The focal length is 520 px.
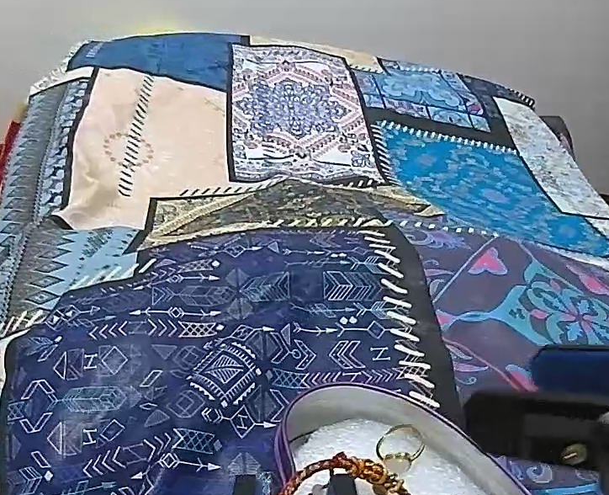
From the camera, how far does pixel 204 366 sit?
21.2 centimetres

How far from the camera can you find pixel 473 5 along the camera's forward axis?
1.36 m

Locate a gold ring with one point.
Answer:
[401,447]

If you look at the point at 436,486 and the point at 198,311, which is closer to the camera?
the point at 436,486

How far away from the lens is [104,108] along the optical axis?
1.713 ft

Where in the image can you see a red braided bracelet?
(296, 485)

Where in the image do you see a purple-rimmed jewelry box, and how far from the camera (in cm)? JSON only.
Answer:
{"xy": [508, 493], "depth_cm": 15.3}

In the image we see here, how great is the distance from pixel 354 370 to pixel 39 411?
0.469 ft

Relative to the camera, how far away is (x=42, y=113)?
0.51m

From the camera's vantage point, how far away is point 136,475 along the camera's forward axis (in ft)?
0.56

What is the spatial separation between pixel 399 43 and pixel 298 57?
816 millimetres

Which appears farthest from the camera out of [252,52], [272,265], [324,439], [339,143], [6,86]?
[6,86]

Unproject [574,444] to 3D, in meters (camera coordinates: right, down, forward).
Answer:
(0.065, 0.044, 0.104)

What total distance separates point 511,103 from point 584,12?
1.03 meters

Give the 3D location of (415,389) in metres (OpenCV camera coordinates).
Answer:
(0.050, 0.062, 0.222)

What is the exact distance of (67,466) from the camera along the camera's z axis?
0.18 metres

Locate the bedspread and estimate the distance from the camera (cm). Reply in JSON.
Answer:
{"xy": [211, 342], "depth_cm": 22.7}

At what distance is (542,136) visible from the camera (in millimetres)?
732

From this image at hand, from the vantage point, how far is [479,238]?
32.2 centimetres

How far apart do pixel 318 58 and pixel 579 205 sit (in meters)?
0.41

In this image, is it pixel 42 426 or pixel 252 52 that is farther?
pixel 252 52
